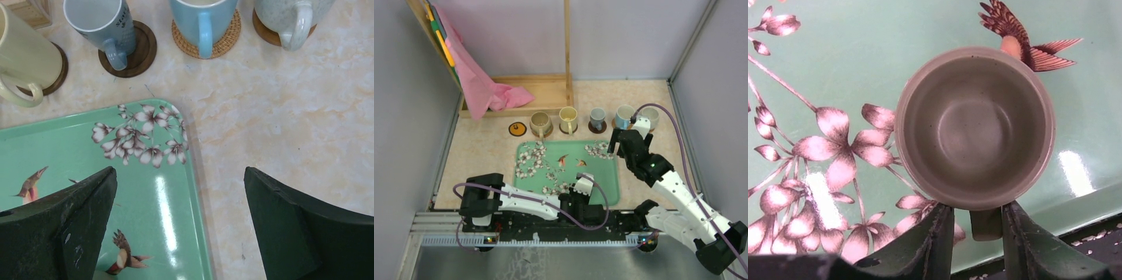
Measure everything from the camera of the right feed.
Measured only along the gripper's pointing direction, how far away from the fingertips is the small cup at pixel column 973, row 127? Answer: 2.0 cm
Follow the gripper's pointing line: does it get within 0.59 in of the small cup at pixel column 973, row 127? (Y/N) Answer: N
